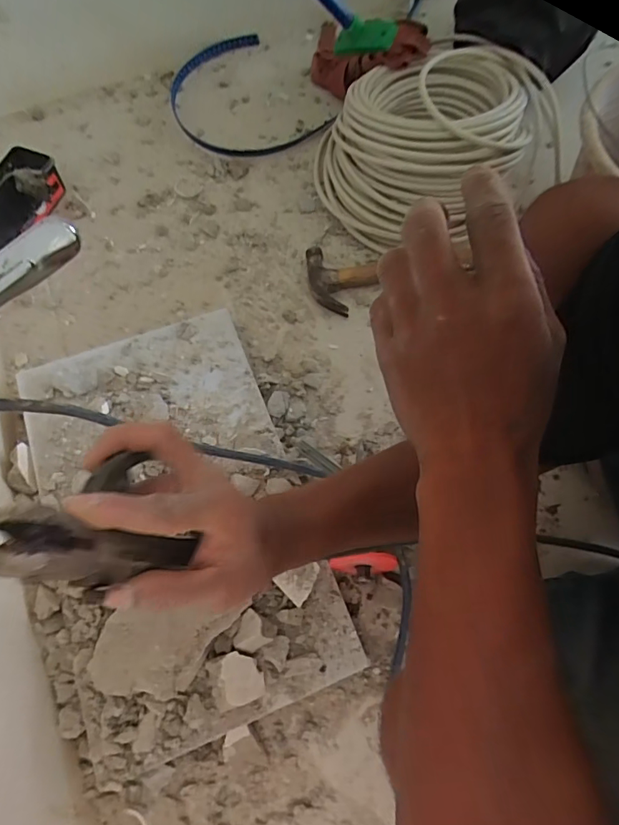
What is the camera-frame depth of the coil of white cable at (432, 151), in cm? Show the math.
Opposite edges: (316, 154), (560, 153)
Actual span across the line of sight ~ 38.4 cm
Span in the image = sqrt((560 - 316)**2 + (154 - 153)**2) = 244 px
Focal length ~ 480 px
Distance from the camera = focal length * actual span / span in the image = 480 * 38.4 / 244 = 75.5 cm
